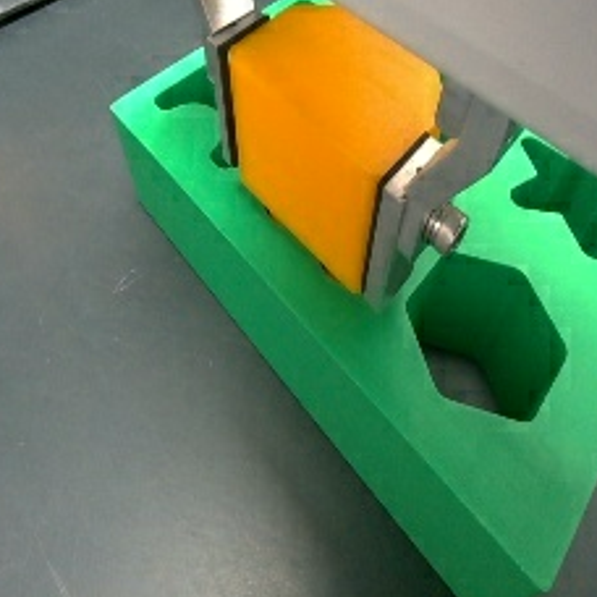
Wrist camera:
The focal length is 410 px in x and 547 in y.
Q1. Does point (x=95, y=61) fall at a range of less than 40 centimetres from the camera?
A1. yes

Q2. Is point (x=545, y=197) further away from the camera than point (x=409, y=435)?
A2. yes

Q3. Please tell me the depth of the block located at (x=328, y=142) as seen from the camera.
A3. 12 centimetres

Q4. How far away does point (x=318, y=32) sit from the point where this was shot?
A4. 14 centimetres

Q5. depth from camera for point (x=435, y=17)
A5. 7 centimetres

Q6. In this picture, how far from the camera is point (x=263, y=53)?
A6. 14 centimetres

